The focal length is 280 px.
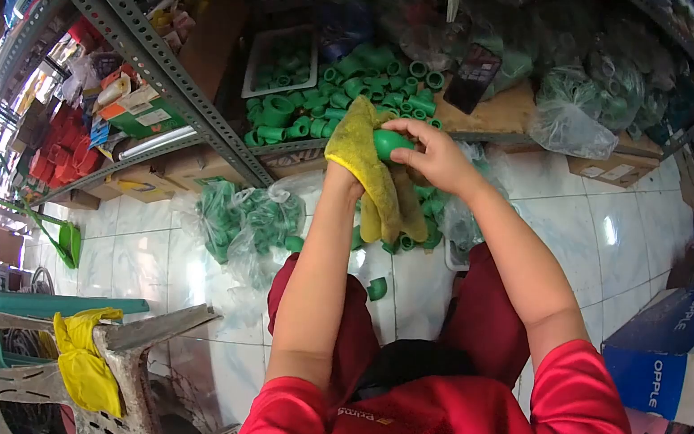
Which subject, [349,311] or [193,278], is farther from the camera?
[193,278]

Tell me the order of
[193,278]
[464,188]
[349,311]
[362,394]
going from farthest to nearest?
[193,278] > [349,311] > [362,394] > [464,188]

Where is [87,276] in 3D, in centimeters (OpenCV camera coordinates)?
(-134.1, 30.1, 92.8)

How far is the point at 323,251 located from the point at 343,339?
0.159 meters

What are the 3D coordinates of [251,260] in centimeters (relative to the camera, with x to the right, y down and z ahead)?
(-28.5, 13.0, 78.0)

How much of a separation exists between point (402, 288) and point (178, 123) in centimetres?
76.0

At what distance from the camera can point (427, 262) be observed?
0.797 meters

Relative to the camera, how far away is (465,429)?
0.183 metres

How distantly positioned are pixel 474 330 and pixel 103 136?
953 millimetres

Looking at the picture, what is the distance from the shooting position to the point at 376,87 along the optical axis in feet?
1.908

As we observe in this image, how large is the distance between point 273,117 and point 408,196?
0.354m

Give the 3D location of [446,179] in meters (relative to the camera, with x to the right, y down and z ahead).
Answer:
(0.120, -0.046, 0.315)

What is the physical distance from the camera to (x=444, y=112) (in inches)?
24.01

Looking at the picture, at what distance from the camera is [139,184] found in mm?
778

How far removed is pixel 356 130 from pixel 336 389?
383mm

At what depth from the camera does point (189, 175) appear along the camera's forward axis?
79.0 centimetres

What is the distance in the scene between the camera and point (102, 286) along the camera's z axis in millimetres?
890

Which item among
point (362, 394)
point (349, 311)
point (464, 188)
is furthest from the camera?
point (349, 311)

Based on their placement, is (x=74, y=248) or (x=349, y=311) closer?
(x=349, y=311)

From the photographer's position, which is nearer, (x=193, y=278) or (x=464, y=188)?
(x=464, y=188)

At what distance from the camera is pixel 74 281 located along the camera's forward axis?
2.977 ft

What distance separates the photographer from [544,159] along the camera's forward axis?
0.873 meters

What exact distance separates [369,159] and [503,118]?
1.626 feet
